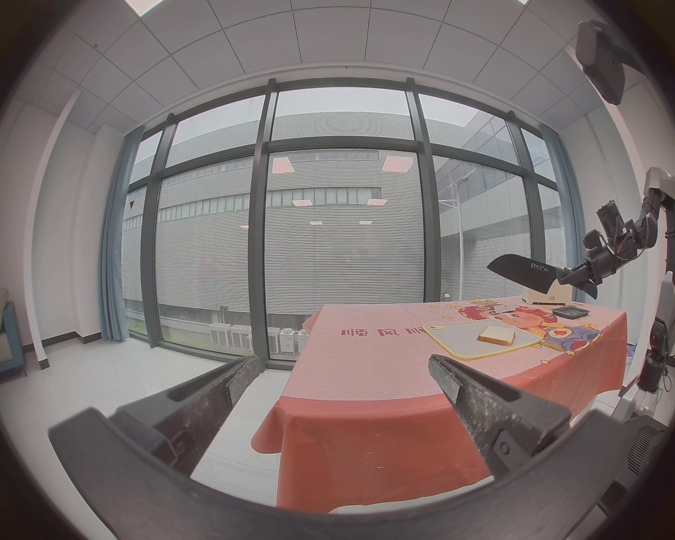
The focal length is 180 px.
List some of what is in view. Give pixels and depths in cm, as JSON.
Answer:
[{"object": "bread", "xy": [496, 336], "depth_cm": 31.3}]

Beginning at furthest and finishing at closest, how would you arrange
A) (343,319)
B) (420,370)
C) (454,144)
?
1. (454,144)
2. (343,319)
3. (420,370)

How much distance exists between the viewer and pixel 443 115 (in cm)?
142.3

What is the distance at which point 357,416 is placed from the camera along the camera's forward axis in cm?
17.2

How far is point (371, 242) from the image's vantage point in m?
1.514

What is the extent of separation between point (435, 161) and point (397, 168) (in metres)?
0.404

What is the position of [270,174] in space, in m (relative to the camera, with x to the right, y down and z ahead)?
(-0.616, -0.858, 1.516)

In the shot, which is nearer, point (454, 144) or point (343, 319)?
point (343, 319)

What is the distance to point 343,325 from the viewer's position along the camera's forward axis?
0.505 meters

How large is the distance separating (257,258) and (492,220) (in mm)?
2210

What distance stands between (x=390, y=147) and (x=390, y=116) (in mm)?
416

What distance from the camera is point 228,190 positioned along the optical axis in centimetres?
149.1

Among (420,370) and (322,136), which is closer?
(420,370)

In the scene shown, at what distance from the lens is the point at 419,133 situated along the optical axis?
1.385 meters

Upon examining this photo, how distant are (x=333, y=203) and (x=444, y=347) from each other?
141.3cm

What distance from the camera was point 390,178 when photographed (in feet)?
4.902

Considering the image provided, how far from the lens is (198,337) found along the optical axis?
1.530 metres

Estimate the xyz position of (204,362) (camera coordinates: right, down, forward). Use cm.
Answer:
(-125.0, 89.4, 137.8)
